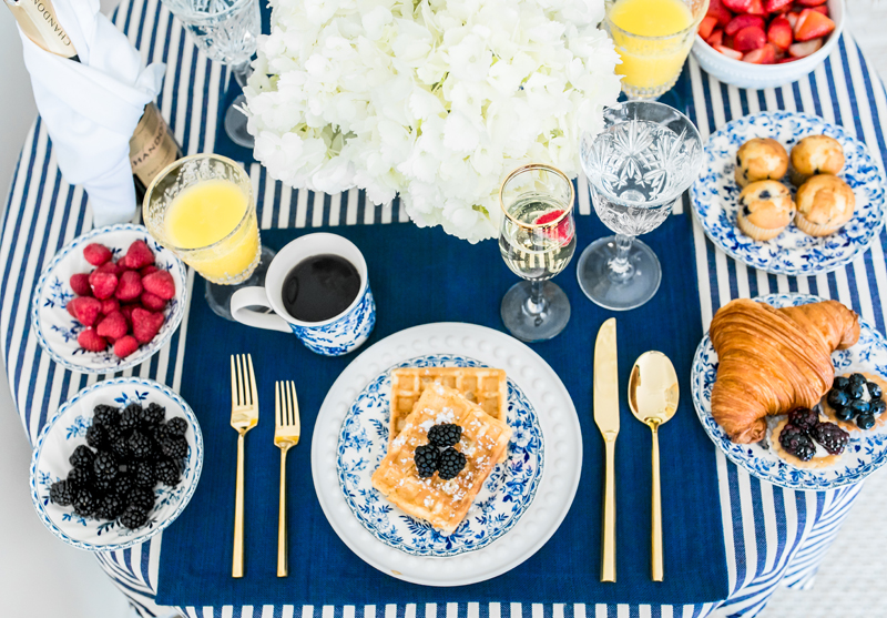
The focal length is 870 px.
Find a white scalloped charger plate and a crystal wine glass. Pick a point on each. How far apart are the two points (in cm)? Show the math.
White scalloped charger plate: pixel (418, 540), depth ≈ 74.4 cm
Crystal wine glass: pixel (634, 196), depth ≈ 80.9 cm
Gap across the image ≈ 36.3 cm
Depth gap = 80.9 − 74.4 = 6.5 cm
Total distance = √(gap across the image² + depth gap²) = √(36.3² + 6.5²) = 36.9 cm
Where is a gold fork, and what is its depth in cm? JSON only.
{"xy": [242, 425], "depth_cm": 80.7}
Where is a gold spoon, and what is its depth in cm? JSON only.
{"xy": [653, 414], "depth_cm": 78.3}
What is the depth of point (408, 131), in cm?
61.8
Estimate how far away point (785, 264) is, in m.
0.828
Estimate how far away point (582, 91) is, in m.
0.623
